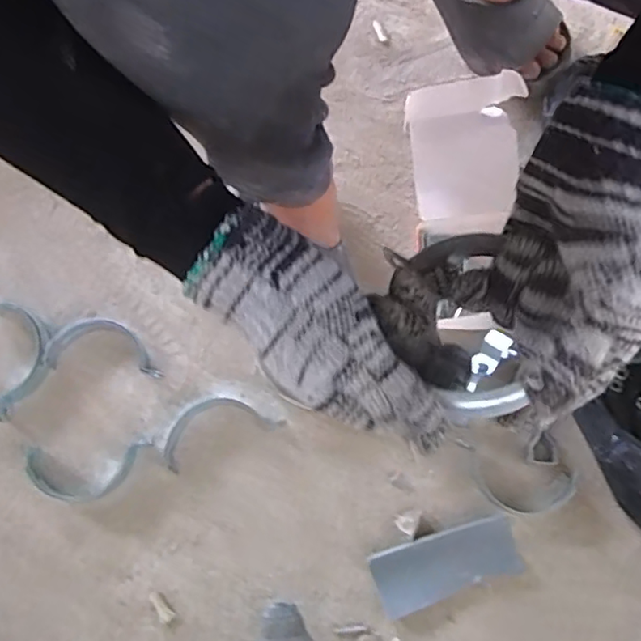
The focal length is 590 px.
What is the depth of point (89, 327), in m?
0.572
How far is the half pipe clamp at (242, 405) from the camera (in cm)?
56.0
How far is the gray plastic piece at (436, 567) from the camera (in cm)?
52.6
